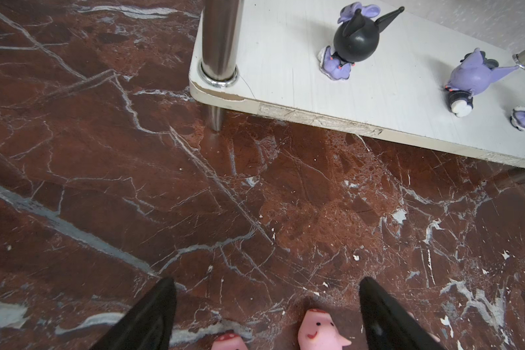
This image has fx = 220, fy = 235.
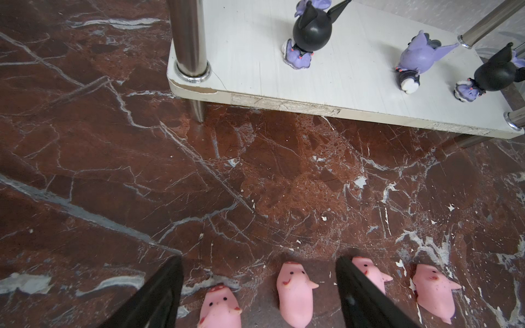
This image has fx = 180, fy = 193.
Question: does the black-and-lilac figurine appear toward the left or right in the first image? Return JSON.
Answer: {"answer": "right"}

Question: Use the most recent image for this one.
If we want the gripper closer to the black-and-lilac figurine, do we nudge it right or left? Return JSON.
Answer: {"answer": "right"}

